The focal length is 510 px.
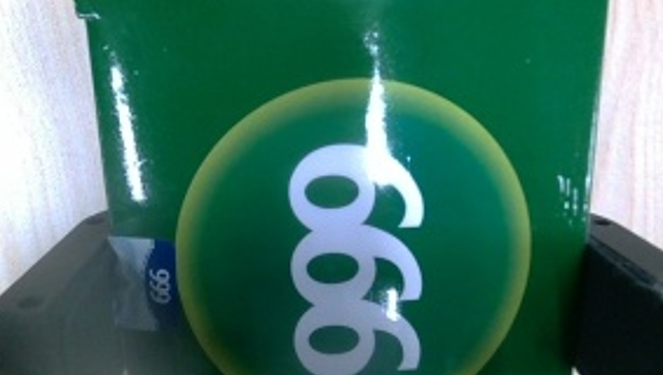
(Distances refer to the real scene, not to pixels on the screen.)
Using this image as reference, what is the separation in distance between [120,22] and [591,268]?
80 millimetres

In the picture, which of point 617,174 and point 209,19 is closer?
point 209,19

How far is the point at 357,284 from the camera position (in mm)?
79

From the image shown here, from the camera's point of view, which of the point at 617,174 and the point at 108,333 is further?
the point at 617,174

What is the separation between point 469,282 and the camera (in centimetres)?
8.0

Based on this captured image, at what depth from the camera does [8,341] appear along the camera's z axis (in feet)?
0.203

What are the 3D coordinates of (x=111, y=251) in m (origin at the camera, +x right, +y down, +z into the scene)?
(-0.035, 0.010, 0.079)

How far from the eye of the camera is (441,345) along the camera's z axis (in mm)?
81

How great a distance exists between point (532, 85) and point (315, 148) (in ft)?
0.107

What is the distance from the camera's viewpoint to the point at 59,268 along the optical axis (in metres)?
0.072

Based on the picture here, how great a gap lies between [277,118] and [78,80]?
9.5 cm

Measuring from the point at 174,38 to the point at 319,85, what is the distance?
0.022 m

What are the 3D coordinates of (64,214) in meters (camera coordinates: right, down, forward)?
(-0.082, 0.008, 0.150)

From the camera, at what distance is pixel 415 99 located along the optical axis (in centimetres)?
7.4

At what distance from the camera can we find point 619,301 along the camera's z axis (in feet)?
0.252

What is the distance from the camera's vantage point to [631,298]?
0.245 ft

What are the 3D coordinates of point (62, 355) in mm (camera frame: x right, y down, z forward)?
(-36, 22, 64)

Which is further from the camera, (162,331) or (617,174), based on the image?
(617,174)

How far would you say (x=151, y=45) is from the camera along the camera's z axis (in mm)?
72

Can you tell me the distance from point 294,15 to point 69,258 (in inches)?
1.94

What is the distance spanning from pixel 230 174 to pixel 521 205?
4.4 centimetres
